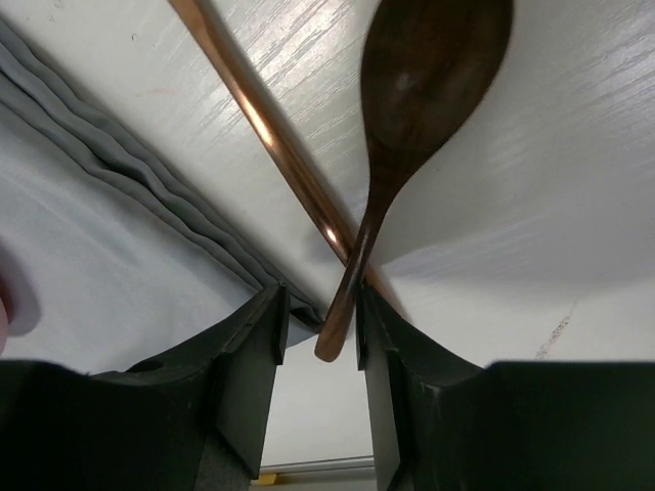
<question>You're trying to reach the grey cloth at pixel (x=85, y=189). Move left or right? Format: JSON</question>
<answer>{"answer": "left"}</answer>
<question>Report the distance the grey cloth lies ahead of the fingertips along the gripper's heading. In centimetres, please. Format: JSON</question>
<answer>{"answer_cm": 1.9}</answer>
